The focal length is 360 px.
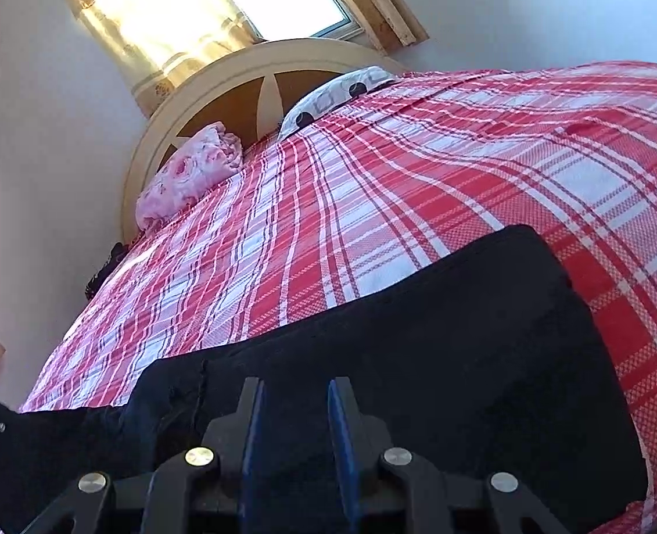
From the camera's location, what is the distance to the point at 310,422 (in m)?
0.168

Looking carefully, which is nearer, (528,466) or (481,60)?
(528,466)

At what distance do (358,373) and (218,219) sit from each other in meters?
0.792

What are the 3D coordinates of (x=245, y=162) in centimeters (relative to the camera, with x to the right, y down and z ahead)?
(-36.2, -47.1, 151.4)

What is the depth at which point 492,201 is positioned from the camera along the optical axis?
23.6cm

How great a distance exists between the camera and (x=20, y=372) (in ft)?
3.917

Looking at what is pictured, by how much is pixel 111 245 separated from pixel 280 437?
86.49 inches

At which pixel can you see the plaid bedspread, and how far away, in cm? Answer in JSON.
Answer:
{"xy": [492, 185], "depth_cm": 25.1}

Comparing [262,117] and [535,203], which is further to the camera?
[262,117]

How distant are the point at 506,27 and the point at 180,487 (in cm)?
221.0

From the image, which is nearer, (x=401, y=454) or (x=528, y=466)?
(x=401, y=454)

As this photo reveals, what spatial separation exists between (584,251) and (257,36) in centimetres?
194.0

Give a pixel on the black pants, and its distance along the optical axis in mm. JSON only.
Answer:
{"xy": [434, 354], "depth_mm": 157}

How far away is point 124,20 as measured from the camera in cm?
138.6

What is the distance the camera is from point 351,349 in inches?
7.40

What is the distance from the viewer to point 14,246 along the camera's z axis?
147.0cm

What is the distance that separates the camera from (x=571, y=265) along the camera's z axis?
16.7 cm

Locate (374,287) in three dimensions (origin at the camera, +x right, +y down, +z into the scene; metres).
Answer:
(0.031, 0.014, 0.237)

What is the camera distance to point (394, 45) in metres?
1.618
